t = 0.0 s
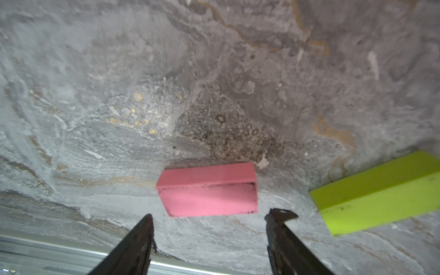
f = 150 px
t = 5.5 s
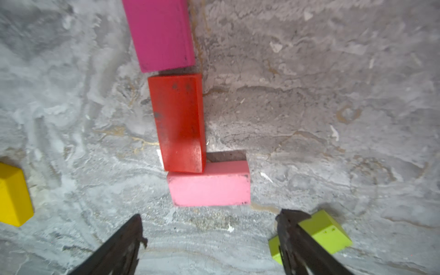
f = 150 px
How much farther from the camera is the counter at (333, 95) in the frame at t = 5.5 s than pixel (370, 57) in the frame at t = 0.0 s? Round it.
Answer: 3 cm
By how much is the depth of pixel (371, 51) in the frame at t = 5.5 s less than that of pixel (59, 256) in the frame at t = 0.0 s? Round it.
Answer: 9 cm
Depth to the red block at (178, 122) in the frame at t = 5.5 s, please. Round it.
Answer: 9 cm
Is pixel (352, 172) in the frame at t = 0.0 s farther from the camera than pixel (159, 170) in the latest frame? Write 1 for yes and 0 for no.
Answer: 0
